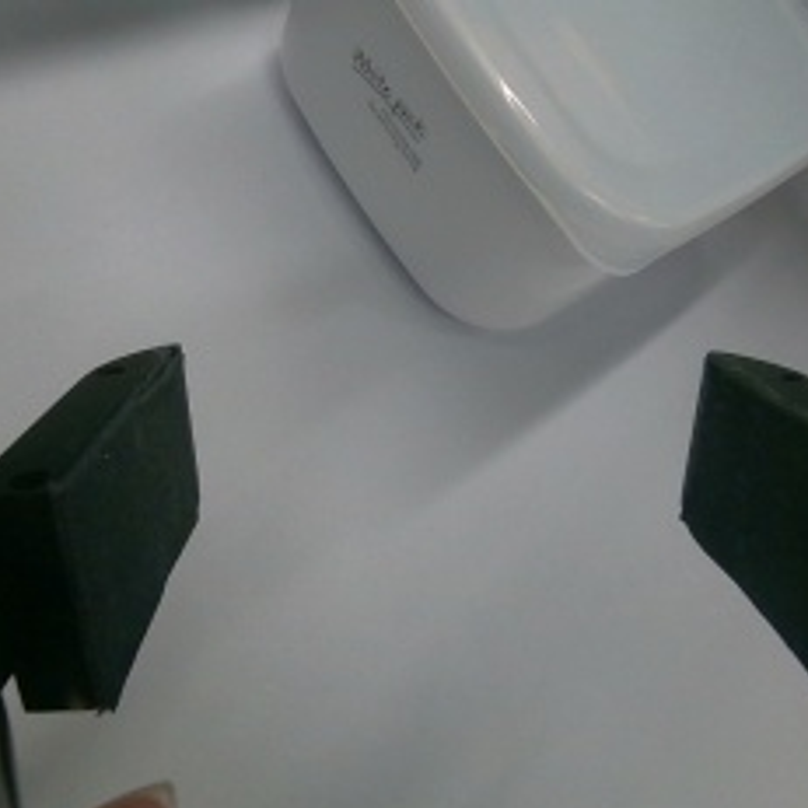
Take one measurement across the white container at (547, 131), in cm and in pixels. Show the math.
Real size ≈ 11.4 cm
Opposite edges: (334, 164), (806, 164)
Size in pixels = 806 - 334 = 472 px
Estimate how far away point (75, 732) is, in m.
0.135
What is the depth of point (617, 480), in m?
0.207
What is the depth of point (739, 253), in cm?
26.2
